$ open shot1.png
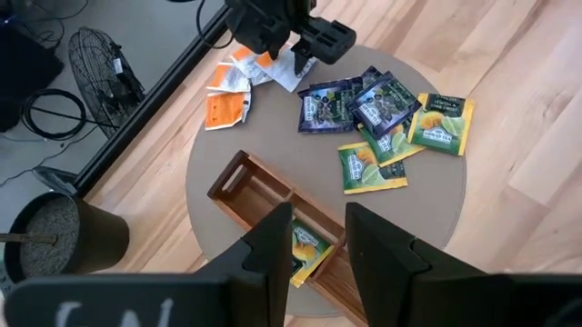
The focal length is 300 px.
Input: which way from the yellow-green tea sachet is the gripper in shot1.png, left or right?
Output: Left
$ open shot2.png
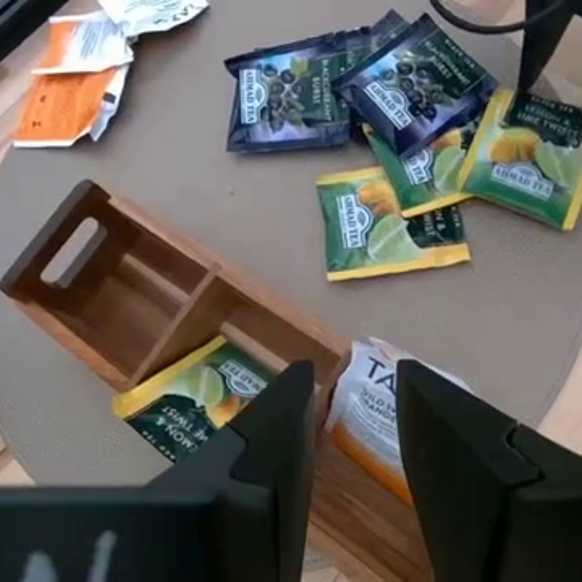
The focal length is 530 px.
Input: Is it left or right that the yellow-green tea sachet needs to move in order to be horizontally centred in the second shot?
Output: Left
